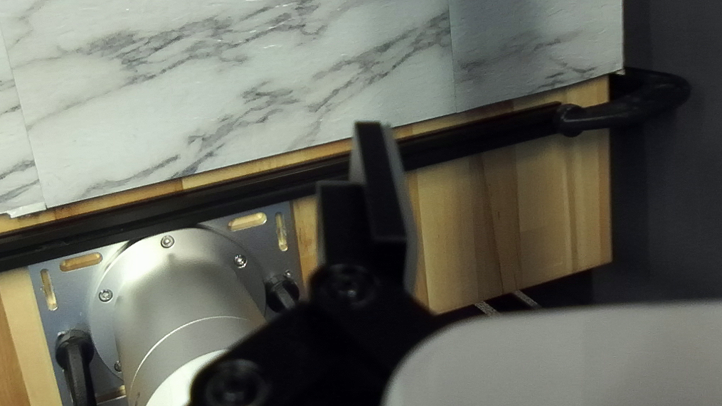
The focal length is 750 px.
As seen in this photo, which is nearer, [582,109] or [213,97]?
[213,97]

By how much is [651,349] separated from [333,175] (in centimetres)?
47.0

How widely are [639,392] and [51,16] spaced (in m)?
0.445

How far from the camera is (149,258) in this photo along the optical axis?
19.49 inches

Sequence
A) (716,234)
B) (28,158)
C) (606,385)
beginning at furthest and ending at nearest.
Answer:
1. (716,234)
2. (28,158)
3. (606,385)

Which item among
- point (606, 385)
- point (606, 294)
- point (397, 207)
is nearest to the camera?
point (606, 385)

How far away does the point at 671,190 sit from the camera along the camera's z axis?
70.9 centimetres

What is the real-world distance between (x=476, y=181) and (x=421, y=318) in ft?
1.706

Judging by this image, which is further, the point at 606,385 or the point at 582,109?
the point at 582,109

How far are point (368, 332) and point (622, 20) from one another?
578 millimetres

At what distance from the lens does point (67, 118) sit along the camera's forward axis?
46.3 cm

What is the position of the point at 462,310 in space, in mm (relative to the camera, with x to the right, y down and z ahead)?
(83, 89, 650)

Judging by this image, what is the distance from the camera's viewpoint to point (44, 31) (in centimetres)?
44.1

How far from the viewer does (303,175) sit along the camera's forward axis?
53.9cm

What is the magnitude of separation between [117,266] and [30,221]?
6.6 cm

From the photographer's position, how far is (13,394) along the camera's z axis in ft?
1.686

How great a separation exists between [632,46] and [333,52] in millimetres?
296

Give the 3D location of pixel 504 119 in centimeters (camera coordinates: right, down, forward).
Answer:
(11.1, -6.6, 59.5)

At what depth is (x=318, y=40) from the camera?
0.515m

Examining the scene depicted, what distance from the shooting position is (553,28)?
588 mm

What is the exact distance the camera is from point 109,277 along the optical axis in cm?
50.7

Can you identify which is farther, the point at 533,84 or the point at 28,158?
the point at 533,84

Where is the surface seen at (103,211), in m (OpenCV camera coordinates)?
(-0.174, 0.006, 0.494)
